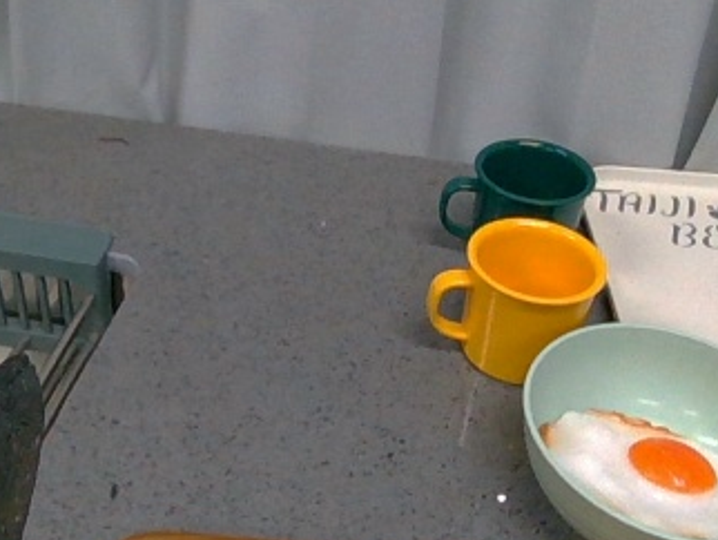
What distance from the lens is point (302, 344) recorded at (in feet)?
1.693

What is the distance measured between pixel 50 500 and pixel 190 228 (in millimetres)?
235

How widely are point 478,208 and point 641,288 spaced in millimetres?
121

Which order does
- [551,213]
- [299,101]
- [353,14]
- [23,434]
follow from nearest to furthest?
[23,434] < [551,213] < [353,14] < [299,101]

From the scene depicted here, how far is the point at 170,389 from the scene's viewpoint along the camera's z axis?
0.479 meters

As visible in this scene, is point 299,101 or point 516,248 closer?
point 516,248

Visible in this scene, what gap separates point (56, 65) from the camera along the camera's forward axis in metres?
0.704

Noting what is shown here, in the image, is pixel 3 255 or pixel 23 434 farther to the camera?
pixel 3 255

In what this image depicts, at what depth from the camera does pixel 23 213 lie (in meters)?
0.605

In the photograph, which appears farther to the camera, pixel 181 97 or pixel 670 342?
pixel 181 97

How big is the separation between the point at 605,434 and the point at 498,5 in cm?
33.0

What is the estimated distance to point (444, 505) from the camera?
1.408 feet

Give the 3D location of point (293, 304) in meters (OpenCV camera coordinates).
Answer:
(-0.041, 0.021, 0.546)

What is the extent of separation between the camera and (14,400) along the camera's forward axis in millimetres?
89

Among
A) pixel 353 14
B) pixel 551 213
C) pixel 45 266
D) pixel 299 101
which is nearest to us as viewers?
pixel 551 213

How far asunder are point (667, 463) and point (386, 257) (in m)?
0.230

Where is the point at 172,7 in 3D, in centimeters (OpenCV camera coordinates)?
(-14.4, -20.3, 67.5)

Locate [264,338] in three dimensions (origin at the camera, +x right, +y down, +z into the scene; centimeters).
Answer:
(-5.5, 3.9, 51.9)

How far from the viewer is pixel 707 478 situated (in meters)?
0.424

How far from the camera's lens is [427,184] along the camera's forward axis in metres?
0.672

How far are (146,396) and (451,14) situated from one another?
35.3 centimetres

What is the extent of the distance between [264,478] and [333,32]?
354 millimetres

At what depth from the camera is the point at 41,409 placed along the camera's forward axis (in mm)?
99
